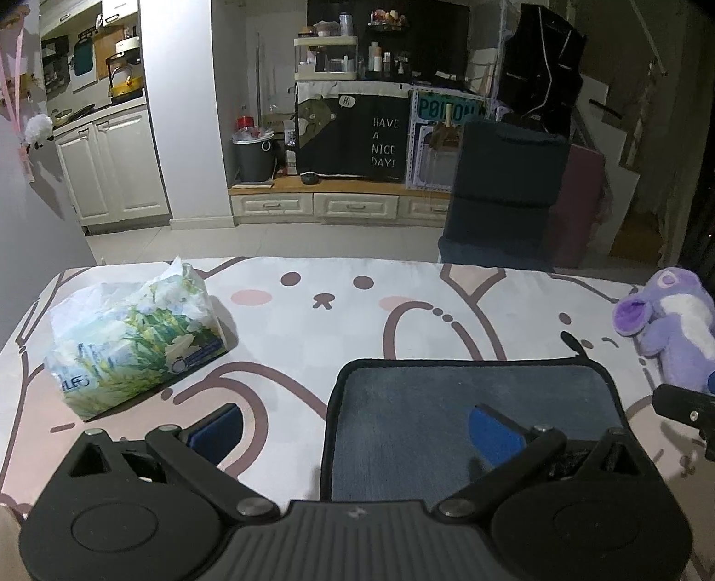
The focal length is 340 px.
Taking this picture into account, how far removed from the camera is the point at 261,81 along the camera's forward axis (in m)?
1.854

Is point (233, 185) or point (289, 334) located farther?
point (233, 185)

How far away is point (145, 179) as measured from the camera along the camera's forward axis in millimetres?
1815

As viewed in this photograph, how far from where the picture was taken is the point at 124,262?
175.2 cm

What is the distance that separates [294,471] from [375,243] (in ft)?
5.636

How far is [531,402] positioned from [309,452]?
0.669 ft

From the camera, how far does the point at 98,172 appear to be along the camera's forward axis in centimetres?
172.2

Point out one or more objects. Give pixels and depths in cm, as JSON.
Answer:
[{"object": "cartoon-print cloth", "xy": [403, 304], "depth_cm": 38.5}, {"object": "dark chair", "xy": [504, 194], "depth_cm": 99.6}, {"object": "dark grey-blue towel", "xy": [454, 405], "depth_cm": 27.4}]

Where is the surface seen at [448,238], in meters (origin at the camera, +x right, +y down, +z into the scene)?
(0.303, -0.176, 1.117)

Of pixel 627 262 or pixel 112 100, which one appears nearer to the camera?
pixel 112 100

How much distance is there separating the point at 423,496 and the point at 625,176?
95.01 inches

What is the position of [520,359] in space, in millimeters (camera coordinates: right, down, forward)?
(172, 69, 328)

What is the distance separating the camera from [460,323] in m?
0.365

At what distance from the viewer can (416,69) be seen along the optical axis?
1739 mm

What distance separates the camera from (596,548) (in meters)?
0.035

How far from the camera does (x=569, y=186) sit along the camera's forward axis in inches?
59.83

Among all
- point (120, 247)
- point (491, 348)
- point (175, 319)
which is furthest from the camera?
point (120, 247)

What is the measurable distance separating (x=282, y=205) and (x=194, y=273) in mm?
1732
